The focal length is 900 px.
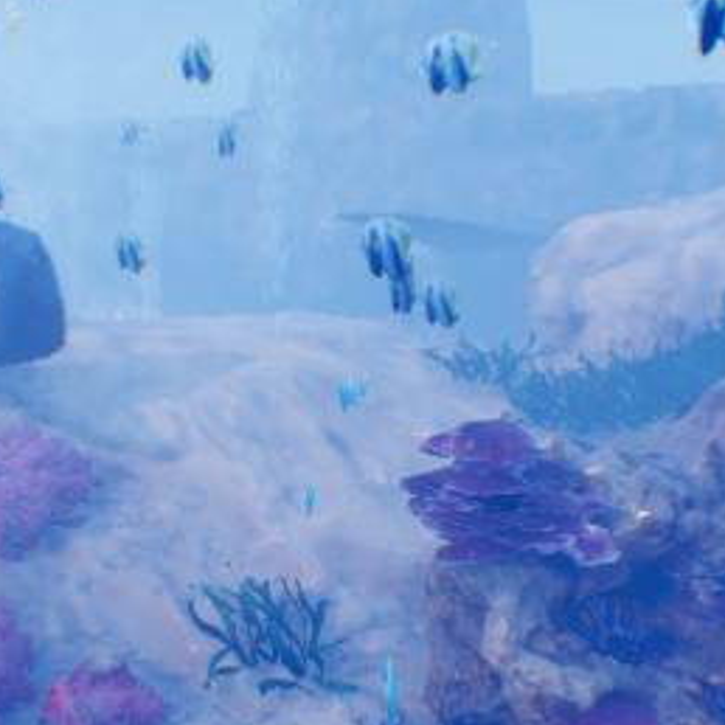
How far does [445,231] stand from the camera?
21.6 m

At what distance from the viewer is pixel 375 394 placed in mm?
13749

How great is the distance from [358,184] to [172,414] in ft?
50.8

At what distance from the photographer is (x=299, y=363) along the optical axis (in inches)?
552

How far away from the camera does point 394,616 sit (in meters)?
10.2

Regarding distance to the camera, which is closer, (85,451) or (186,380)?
(85,451)

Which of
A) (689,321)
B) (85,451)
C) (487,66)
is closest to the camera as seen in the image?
(85,451)

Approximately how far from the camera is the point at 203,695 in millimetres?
8854

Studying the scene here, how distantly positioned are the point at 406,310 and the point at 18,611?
17.8 ft

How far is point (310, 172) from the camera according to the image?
27589 millimetres

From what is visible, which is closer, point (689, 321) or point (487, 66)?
point (689, 321)

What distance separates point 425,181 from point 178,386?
47.2 ft

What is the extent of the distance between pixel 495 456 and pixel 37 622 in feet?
17.6

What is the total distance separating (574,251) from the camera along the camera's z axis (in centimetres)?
1773

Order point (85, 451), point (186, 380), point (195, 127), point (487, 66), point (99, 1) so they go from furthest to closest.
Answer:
point (99, 1) → point (195, 127) → point (487, 66) → point (186, 380) → point (85, 451)

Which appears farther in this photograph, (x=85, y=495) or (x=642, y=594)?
(x=85, y=495)

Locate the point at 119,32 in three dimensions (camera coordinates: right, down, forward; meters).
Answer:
(-18.75, -24.29, 71.82)

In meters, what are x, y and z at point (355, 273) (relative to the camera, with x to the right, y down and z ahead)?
(-0.31, -2.30, 26.28)

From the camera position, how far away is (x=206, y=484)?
1148cm

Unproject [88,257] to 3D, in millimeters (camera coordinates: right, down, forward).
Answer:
(-9864, -3533, 32374)

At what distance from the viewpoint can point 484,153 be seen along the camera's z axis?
25405mm

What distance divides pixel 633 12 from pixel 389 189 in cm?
3965

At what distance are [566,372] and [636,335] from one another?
3.82 ft
